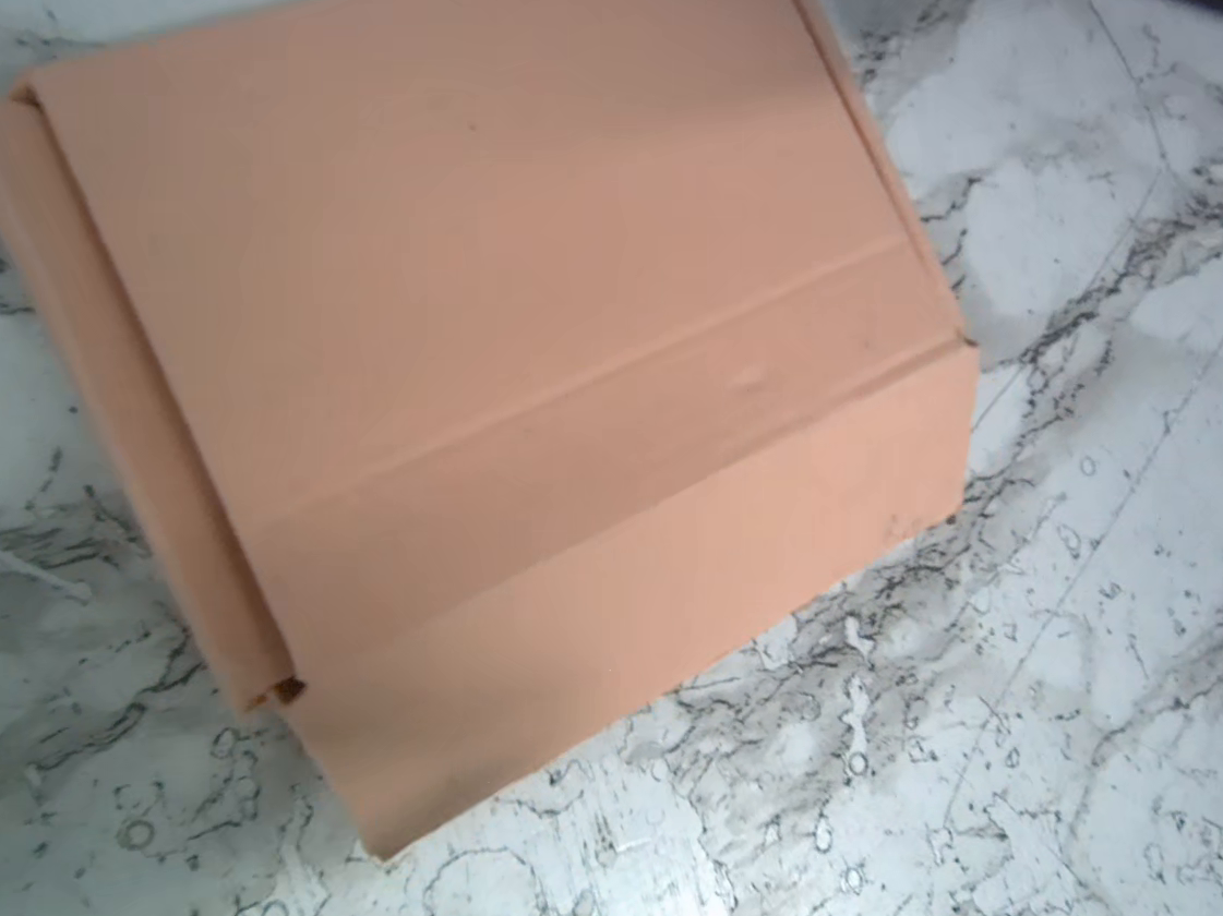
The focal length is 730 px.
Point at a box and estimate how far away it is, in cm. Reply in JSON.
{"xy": [483, 339], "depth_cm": 12.6}
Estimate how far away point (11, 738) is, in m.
0.143
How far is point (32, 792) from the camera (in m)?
0.143
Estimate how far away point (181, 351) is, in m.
0.114
